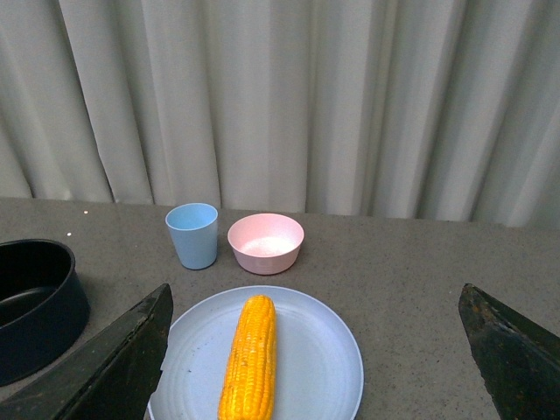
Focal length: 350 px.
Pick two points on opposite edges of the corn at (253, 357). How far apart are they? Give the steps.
Actual size ~ 4.7 cm
Opposite edges: (229, 356), (275, 359)
Apparent size = sqrt((275 - 229)**2 + (359 - 356)**2) = 46 px
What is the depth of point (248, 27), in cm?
54.3
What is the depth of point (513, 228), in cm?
65.3
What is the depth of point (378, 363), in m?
0.403
